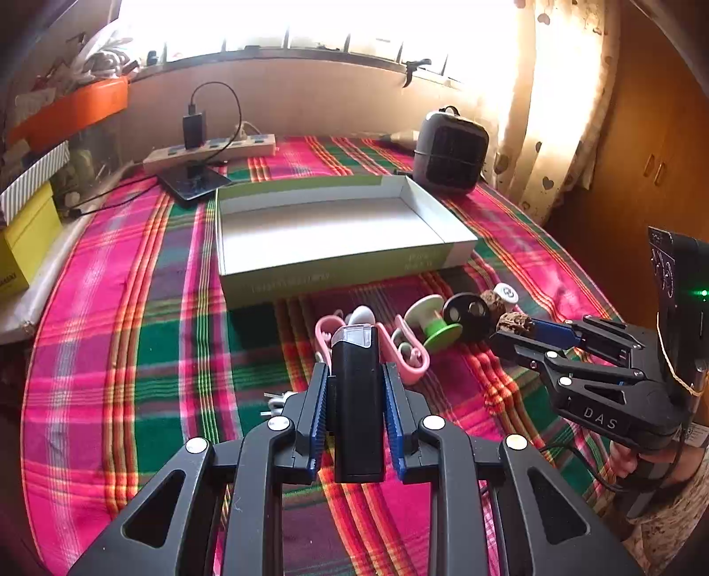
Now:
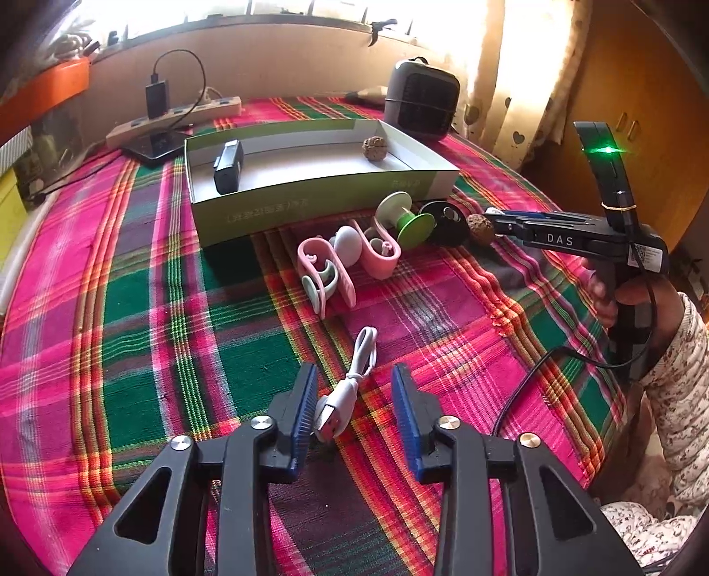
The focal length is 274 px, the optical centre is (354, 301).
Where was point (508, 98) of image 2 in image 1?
[539, 142]
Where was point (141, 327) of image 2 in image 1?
[171, 376]
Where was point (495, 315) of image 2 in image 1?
[489, 393]
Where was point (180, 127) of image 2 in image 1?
[215, 162]
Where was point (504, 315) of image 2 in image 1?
[498, 393]
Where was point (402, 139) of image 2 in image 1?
[427, 200]
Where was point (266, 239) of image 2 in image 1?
[287, 308]
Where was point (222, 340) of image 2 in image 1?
[241, 400]
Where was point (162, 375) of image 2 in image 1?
[188, 421]
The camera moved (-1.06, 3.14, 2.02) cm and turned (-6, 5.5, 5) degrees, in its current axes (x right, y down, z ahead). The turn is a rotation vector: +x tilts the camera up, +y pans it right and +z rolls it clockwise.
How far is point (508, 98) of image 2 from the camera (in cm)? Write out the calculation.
Match in image 1: (539, 142)
Lens distortion: too large to triangulate
Depth: about 61.5 cm
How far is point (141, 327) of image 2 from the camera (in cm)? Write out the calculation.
Match in image 1: (171, 376)
Lens distortion: too large to triangulate
Depth: about 12.1 cm
